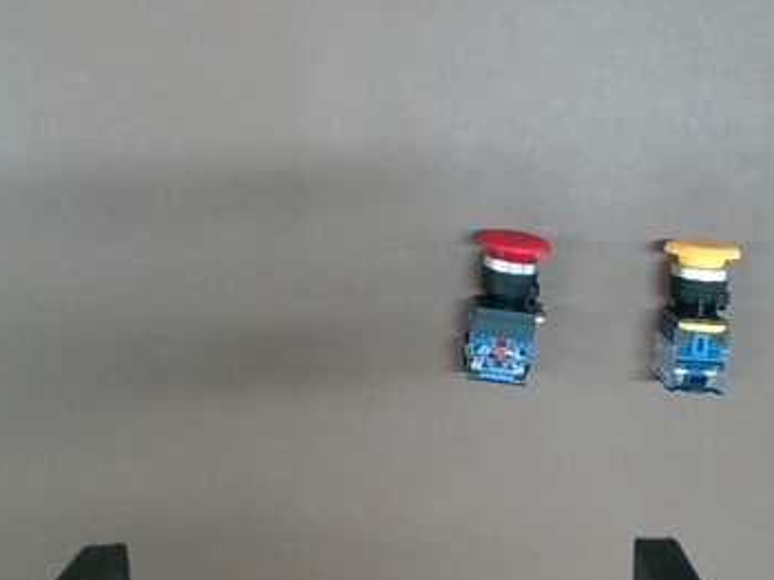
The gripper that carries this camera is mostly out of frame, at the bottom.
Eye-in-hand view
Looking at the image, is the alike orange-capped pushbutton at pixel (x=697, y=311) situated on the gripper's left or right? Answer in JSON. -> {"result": "right"}
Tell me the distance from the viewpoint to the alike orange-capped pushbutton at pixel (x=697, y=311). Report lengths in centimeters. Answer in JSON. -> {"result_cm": 45}
